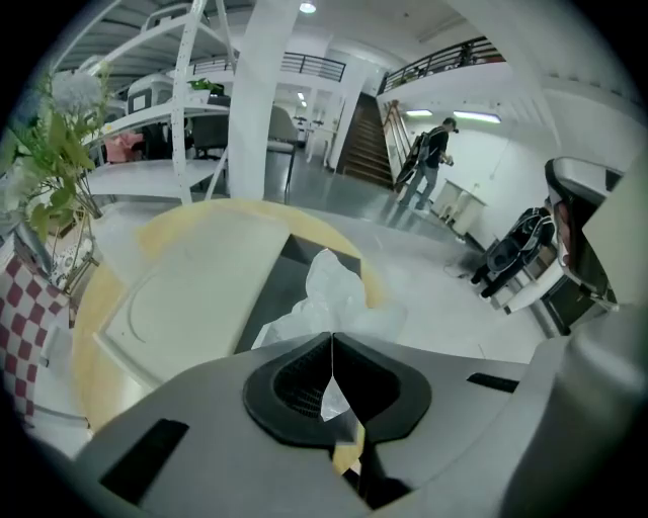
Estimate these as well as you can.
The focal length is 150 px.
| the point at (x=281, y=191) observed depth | 150 centimetres |
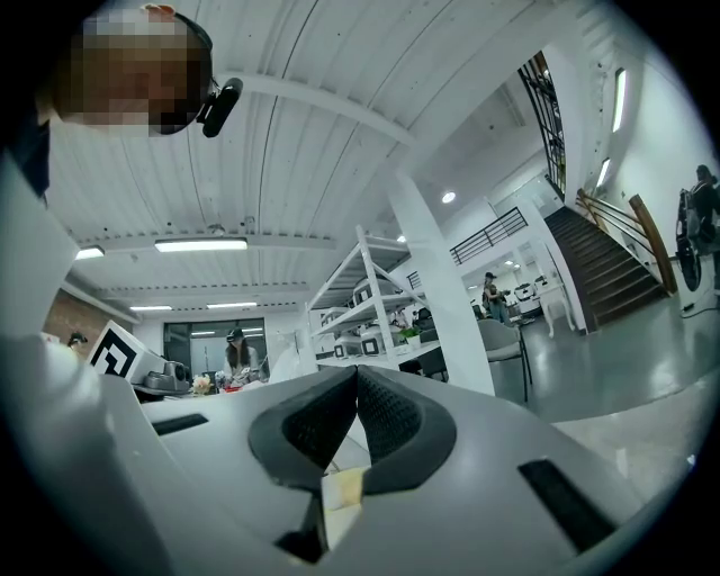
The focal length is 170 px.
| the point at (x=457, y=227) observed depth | 622 centimetres |
